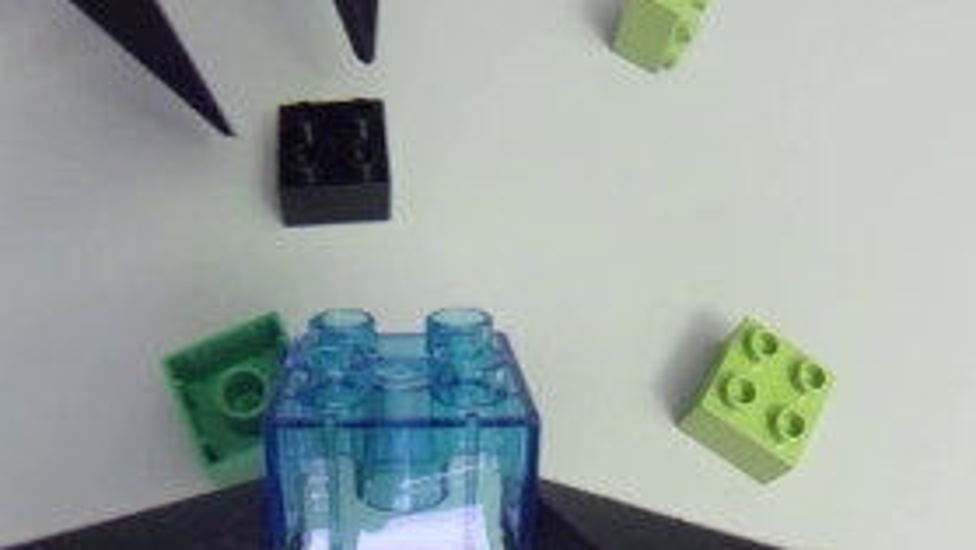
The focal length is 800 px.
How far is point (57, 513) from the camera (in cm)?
18.8
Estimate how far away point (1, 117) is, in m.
0.248
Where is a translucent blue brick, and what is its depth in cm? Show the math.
Position in the image: (400, 436)
Edges: (264, 436), (536, 436)
Size in the image = 536 - 264 = 272 px
Real size: about 3.2 cm
Depth = focal length * real size / size in the image = 800 * 3.2 / 272 = 9.4 cm
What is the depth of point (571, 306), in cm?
22.2
